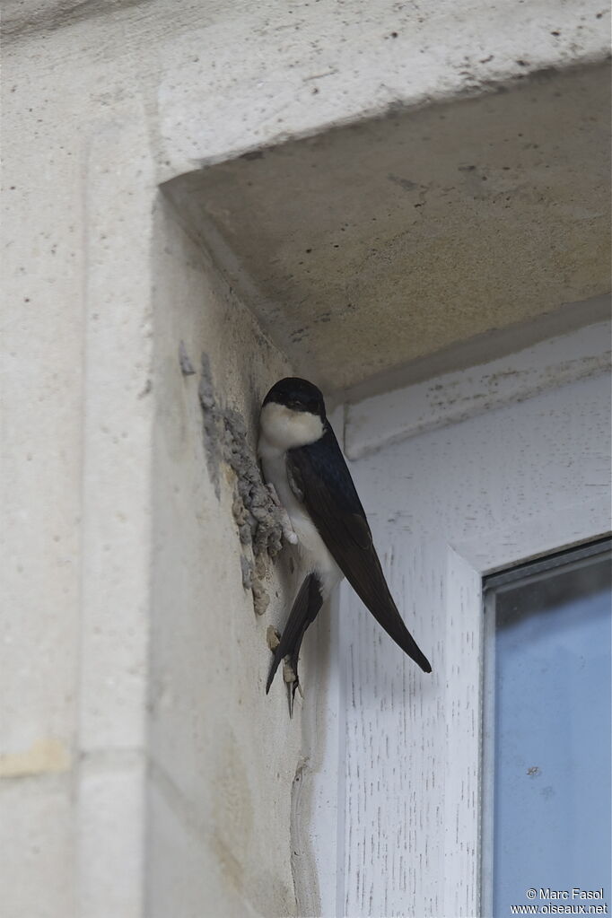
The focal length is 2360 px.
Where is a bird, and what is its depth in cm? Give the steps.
Pixel: (321, 520)
Opposite edges: (285, 380), (425, 671)
Span in pixels = √((425 − 285)² + (671 − 380)²) = 323 px
Physical span ≈ 12.5 cm
Depth = focal length × physical span ÷ span in pixels = 2360 × 12.5 ÷ 323 = 91.3 cm
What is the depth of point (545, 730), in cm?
88.2
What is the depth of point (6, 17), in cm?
87.3
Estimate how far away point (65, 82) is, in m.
0.860
